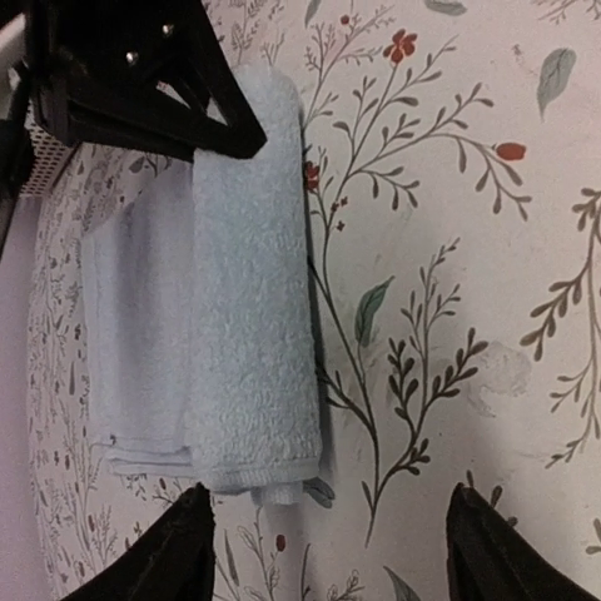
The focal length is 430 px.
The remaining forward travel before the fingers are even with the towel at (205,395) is 4.4 centimetres.
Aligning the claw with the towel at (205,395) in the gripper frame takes 4.1 centimetres to the left and 0.0 centimetres up.
